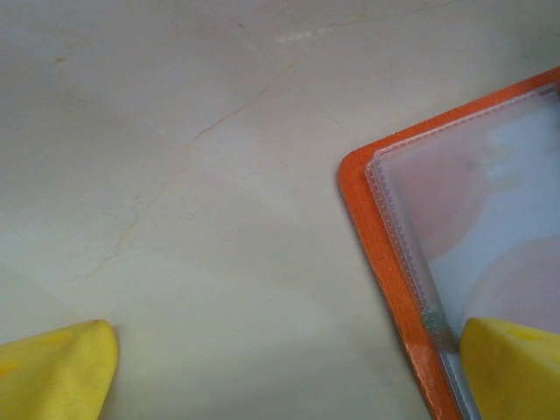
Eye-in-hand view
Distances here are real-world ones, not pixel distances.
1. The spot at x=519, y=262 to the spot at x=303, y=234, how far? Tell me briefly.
About 6.4 cm.
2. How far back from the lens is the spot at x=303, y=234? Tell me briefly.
Estimated at 9.8 cm.
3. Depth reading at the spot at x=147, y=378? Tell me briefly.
Maybe 9.5 cm.
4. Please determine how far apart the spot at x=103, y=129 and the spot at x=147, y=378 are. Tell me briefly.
Estimated: 7.1 cm.
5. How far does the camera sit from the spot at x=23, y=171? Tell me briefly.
9.5 cm, roughly.
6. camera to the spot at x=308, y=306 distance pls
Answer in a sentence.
I'd estimate 9.7 cm.
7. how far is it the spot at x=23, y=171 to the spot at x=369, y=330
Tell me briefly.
About 10.8 cm apart.
